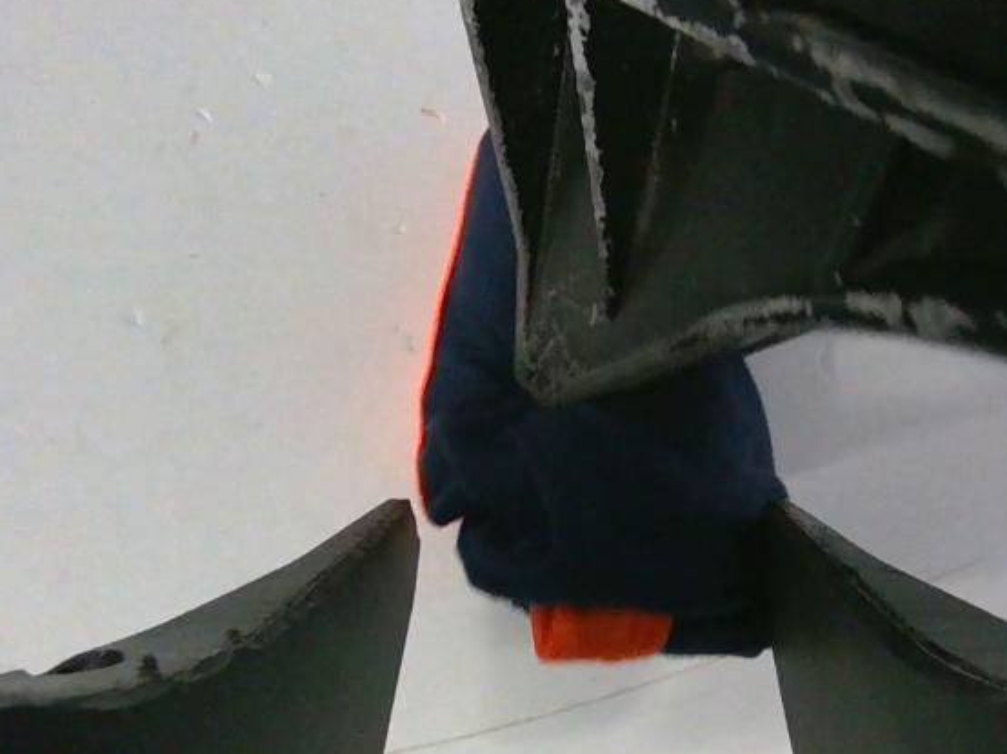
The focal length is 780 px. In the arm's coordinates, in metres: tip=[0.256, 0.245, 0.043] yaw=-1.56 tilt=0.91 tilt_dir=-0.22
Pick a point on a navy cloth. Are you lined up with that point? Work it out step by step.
Navy cloth: at (611, 491)
Going straight down, the gripper lands at: (585, 516)
Gap right in the picture ≈ -0.001 m
Gap up in the picture ≈ 0.006 m
Picture right, in the arm's axes = (cos(yaw), sin(yaw)) = (cos(-1.56), sin(-1.56)) = (0.011, -1.000)
Picture up, in the arm's axes = (-sin(yaw), cos(yaw)) = (1.000, 0.011)
Move = gap right × picture right + gap up × picture up = -0.001 × (0.011, -1.000) + 0.006 × (1.000, 0.011) = (0.006, 0.001) m
Target = tip + move = (0.256, 0.245) + (0.006, 0.001) = (0.262, 0.246) m
Length of the move = √(0.006² + 0.001²) = 0.006 m
Lined up (within 0.02 m)? 0.006 < 0.02, so yes
